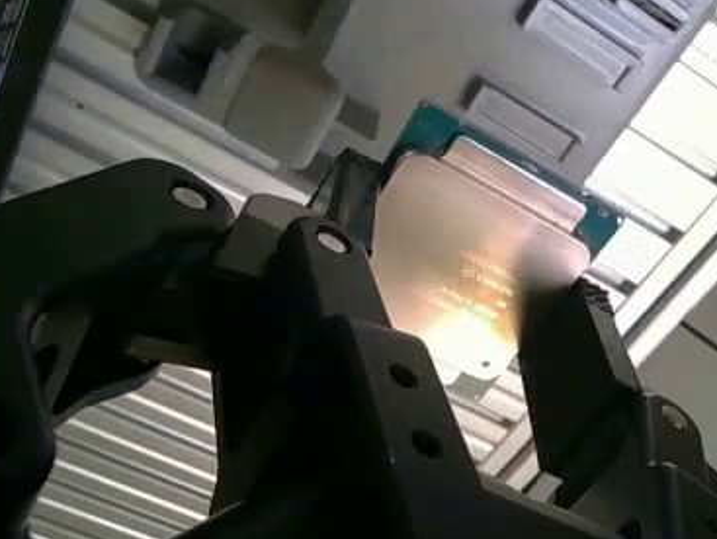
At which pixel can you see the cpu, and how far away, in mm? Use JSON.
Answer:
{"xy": [475, 252], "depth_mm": 136}

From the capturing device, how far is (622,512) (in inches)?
3.75

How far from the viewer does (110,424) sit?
0.504 m

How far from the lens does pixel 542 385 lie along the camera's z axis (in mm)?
136

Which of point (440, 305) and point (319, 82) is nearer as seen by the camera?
point (440, 305)

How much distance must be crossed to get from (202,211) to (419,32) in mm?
273

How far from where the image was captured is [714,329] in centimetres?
141.5

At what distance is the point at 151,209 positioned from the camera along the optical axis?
10.1cm

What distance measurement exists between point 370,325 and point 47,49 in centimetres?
32.2

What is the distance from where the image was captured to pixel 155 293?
0.331 feet

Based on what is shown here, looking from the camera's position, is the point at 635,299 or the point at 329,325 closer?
the point at 329,325

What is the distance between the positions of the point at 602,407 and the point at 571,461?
10 mm

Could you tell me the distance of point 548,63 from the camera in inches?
14.06

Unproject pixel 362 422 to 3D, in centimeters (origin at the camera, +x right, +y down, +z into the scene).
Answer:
(0.1, 1.5, 7.8)

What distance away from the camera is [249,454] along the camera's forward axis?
0.312ft

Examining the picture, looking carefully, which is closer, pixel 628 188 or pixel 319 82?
pixel 319 82

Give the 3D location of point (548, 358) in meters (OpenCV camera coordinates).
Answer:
(0.035, 0.016, 0.138)

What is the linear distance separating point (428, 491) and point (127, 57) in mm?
353
